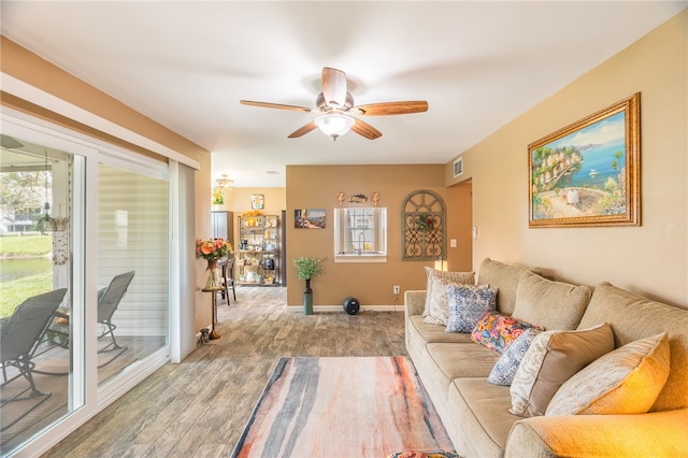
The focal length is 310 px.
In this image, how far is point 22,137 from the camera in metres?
1.82

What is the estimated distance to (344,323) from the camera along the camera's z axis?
460 cm

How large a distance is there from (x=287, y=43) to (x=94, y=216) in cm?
190

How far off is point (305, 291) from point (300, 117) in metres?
2.98

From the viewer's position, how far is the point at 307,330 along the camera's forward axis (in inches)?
168

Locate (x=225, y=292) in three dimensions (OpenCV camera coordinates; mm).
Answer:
(-2281, 1228, 5965)

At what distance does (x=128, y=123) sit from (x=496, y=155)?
359 cm

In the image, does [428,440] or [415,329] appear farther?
[415,329]

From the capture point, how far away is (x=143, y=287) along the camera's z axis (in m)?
3.03

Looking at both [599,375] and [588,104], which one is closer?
[599,375]

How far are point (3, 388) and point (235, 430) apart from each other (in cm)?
138

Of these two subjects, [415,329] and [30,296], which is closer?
[30,296]

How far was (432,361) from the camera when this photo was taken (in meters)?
2.22

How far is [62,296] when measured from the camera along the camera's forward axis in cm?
216

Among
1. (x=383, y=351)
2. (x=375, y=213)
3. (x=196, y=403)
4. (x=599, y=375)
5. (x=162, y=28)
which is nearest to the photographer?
(x=599, y=375)

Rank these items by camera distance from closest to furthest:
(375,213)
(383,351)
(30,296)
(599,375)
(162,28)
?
(599,375)
(162,28)
(30,296)
(383,351)
(375,213)

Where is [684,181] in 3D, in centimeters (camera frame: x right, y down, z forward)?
(166, -23, 151)

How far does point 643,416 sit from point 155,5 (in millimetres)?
2630

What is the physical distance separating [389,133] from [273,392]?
2.83 m

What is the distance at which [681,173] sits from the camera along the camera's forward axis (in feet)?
5.00

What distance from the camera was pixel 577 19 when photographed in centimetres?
156

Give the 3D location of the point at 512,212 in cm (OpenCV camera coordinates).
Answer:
(169, -17, 312)

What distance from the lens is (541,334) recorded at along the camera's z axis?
1.51 m
